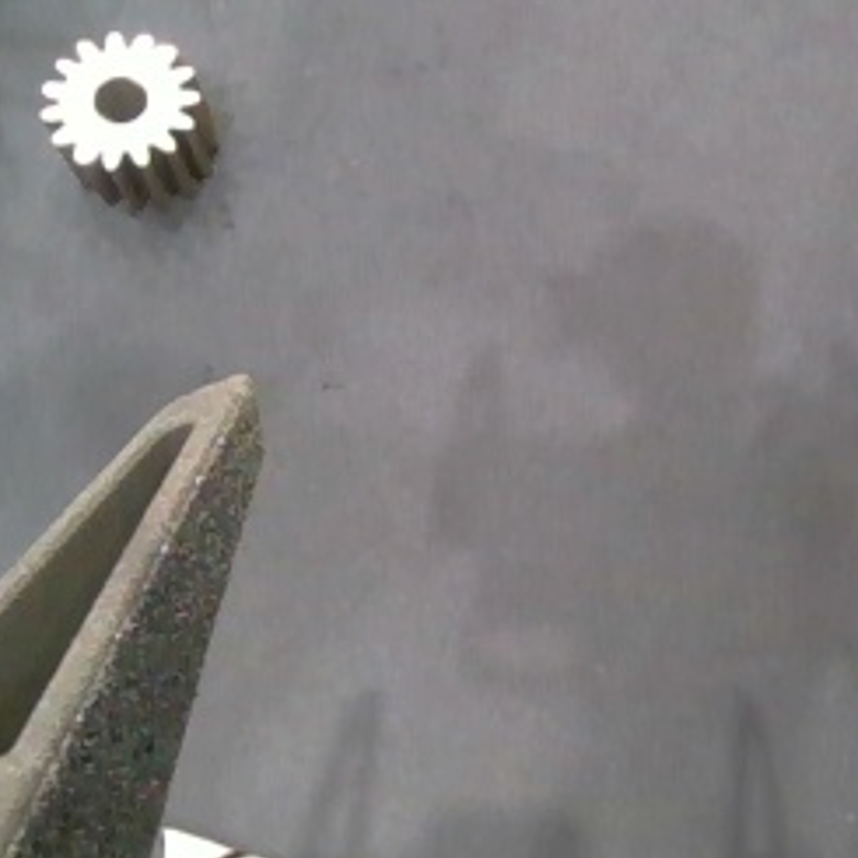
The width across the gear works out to 41 millimetres.
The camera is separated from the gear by 319 millimetres.
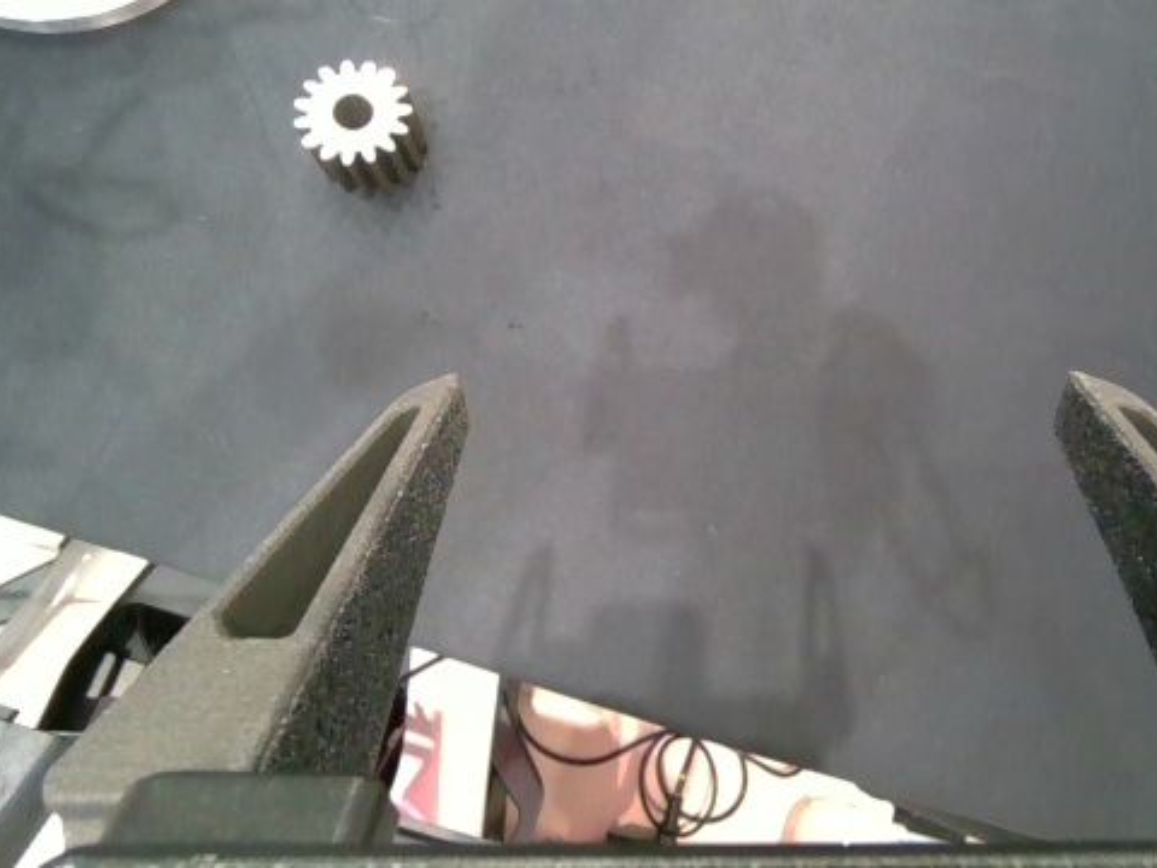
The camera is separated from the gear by 293 millimetres.
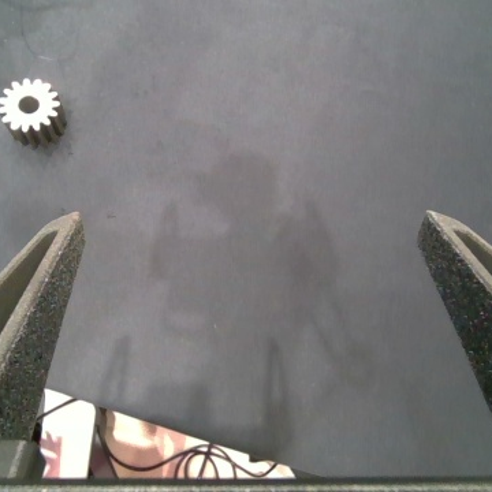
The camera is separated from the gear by 321 millimetres.
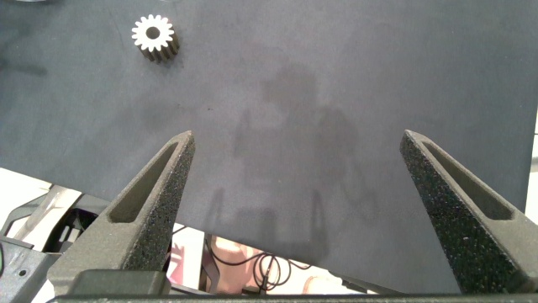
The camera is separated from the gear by 291 millimetres.
